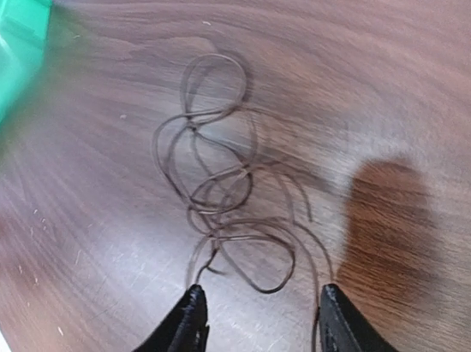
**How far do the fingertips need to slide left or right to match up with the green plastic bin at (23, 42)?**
left by 28.4cm

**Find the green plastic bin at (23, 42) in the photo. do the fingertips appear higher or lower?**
lower

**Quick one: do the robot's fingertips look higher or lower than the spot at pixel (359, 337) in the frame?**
higher

